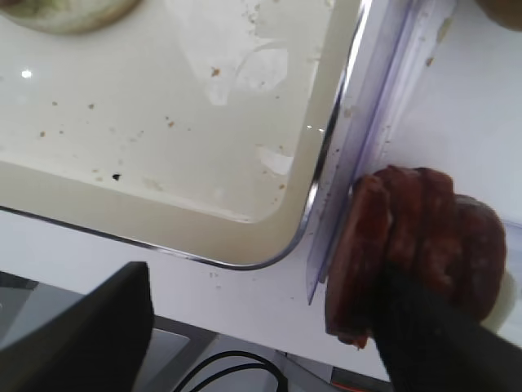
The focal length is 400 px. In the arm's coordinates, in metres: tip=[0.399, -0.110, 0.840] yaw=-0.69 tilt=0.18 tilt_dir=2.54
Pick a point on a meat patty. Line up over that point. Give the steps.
Meat patty: at (360, 252)
Going straight down, the gripper lands at: (288, 198)
Error right in the picture ≈ 0.027 m
Error up in the picture ≈ 0.012 m, after correcting for the viewing angle (in raw pixels, the point is below the landing spot)
Picture right, in the arm's axes = (cos(yaw), sin(yaw)) = (cos(-0.69), sin(-0.69)) = (0.771, -0.637)
Picture up, in the arm's axes = (-sin(yaw), cos(yaw)) = (0.637, 0.771)
Move = error right × picture right + error up × picture up = 0.027 × (0.771, -0.637) + 0.012 × (0.637, 0.771) = (0.028, -0.008) m
New position = tip + move = (0.399, -0.110) + (0.028, -0.008) = (0.427, -0.118) m
Distance to move = √(0.028² + (-0.008)²) = 0.029 m
Lined up to begin with (within 0.02 m)? 0.029 ≥ 0.02, so no
